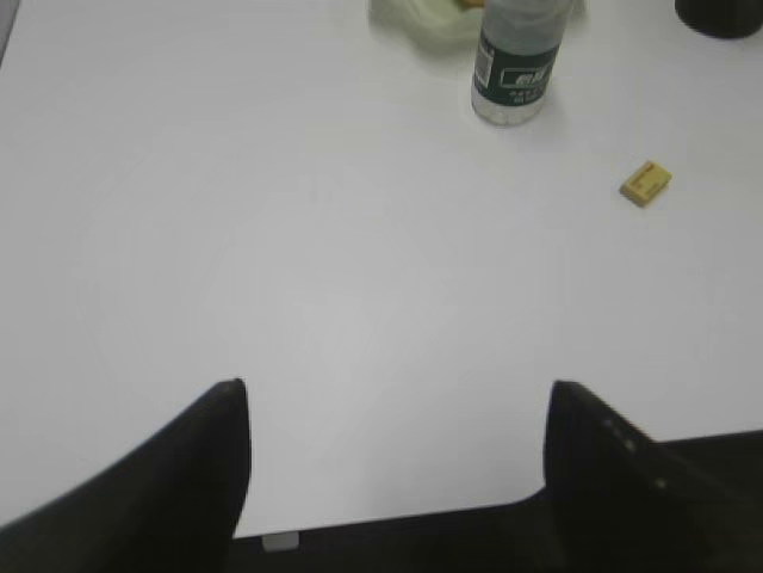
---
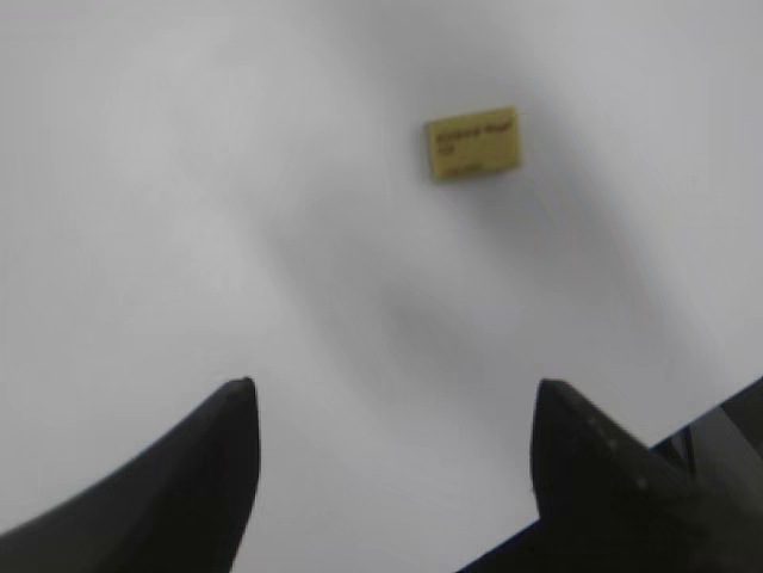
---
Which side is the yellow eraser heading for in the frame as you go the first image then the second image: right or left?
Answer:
left
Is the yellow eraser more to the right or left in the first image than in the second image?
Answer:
right
